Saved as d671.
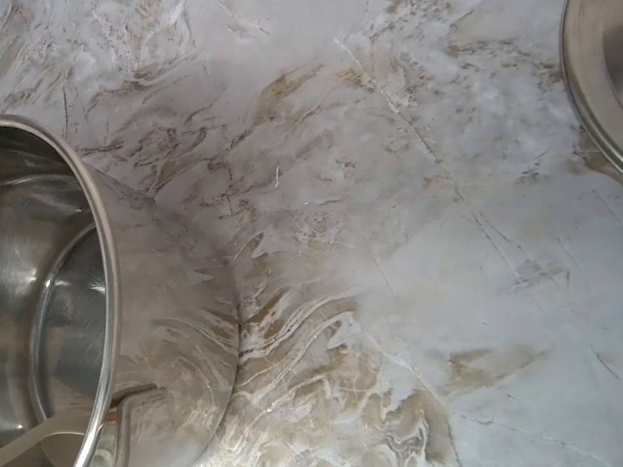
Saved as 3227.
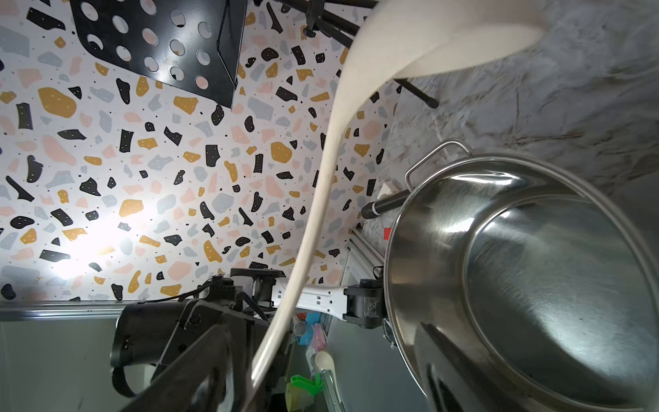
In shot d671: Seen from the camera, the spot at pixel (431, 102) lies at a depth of 35.6cm.
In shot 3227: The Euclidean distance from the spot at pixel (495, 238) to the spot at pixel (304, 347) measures 92.7cm.
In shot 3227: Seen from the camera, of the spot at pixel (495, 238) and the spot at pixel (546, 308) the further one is the spot at pixel (495, 238).
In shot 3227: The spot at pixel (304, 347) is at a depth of 102.7cm.
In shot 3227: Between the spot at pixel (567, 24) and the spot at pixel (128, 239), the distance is 98.9cm.
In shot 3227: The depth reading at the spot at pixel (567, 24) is 32.7cm.
